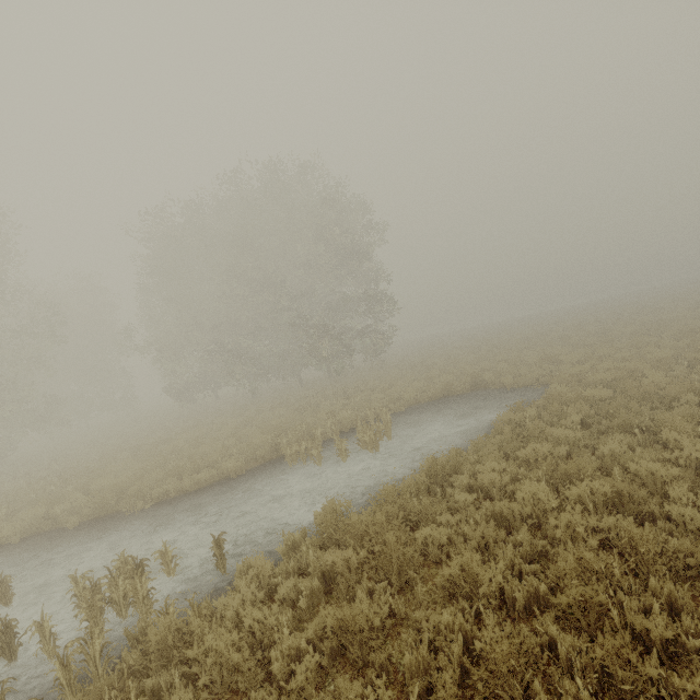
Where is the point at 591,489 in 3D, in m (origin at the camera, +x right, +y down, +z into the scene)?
(3.97, 2.29, 5.76)

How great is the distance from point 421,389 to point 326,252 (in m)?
11.5

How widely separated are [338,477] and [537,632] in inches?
260

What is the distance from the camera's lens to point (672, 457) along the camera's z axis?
239 inches

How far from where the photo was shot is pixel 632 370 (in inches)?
458

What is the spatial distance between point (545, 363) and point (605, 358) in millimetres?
2310

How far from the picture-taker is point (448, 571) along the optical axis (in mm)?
4430

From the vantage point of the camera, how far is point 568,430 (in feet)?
25.2

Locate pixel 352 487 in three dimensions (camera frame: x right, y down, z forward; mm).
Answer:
(70, 3533, 9008)

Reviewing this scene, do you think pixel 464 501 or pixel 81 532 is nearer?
pixel 464 501

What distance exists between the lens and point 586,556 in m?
4.14

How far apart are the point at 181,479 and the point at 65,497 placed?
13.3ft

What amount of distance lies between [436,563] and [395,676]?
5.93 feet

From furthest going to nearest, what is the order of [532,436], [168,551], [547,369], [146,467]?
[547,369]
[146,467]
[532,436]
[168,551]

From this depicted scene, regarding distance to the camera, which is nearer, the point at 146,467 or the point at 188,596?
the point at 188,596

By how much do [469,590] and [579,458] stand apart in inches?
163

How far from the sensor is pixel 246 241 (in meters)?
24.8

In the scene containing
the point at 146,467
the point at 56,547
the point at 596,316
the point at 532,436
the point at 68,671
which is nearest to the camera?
the point at 68,671

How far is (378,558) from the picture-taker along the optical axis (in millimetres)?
5281

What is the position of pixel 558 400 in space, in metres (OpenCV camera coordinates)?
(6.06, 1.48, 10.19)

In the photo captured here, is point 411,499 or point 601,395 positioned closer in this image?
point 411,499
